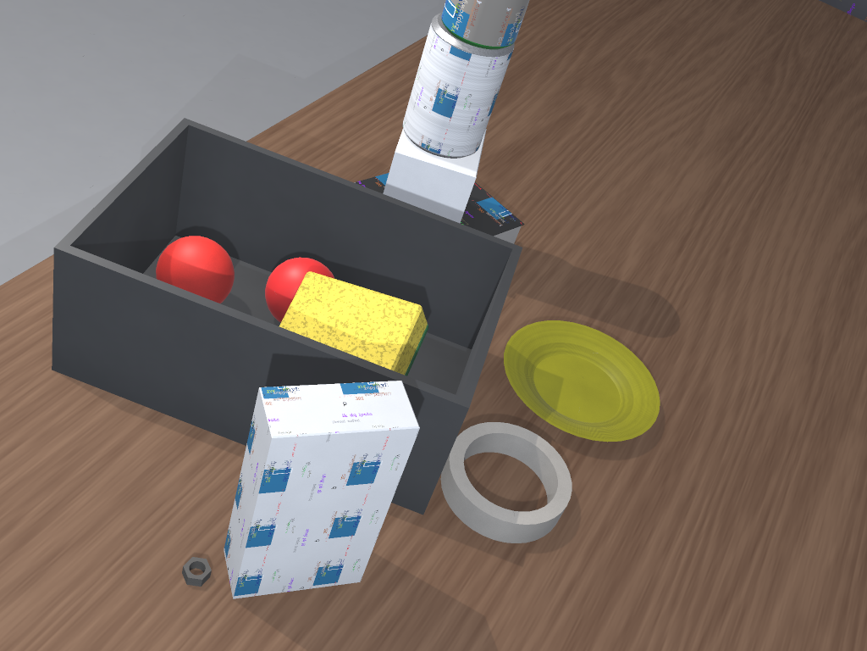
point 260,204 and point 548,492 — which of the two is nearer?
point 548,492

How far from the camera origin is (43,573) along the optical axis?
62.5 cm

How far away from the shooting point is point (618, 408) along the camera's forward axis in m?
0.877

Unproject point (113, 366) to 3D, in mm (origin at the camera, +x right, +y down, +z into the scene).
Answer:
(-235, 30, 725)

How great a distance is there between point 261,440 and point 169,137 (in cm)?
33.5

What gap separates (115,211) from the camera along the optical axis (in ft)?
2.395

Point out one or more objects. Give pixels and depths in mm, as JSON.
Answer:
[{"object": "nut", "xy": [196, 578], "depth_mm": 641}]

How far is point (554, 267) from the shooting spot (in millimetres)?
1015

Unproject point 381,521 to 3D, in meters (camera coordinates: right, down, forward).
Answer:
(-0.033, 0.126, 0.635)

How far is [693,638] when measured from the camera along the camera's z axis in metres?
0.722

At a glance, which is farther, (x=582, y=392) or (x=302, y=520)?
(x=582, y=392)

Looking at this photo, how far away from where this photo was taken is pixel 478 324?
2.835 ft

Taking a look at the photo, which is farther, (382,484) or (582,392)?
(582,392)

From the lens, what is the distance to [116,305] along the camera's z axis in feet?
2.251

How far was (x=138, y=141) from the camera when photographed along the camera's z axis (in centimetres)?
209.4

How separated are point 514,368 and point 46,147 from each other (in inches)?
58.05

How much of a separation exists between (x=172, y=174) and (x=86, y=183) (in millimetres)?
1232

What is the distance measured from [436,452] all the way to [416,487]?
0.142ft
